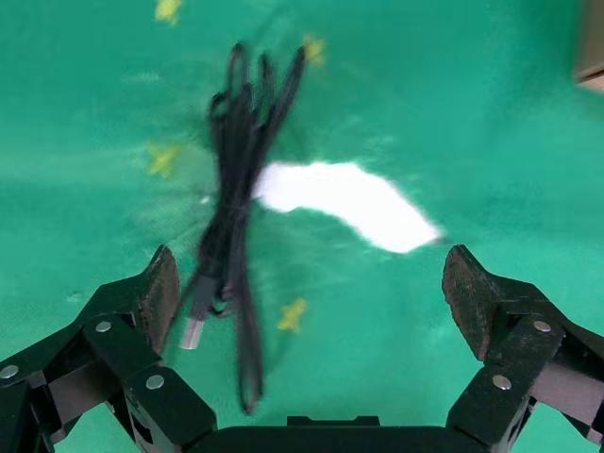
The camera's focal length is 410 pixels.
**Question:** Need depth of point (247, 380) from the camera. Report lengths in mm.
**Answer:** About 193 millimeters.

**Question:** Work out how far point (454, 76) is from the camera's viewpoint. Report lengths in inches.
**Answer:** About 9.0 inches.

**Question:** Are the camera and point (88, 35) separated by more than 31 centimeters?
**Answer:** No.

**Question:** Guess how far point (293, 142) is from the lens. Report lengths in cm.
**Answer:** About 20.3 centimeters.

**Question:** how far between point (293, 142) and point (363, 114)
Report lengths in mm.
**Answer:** About 41 millimeters.

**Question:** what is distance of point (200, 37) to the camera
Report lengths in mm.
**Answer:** About 194 millimeters.

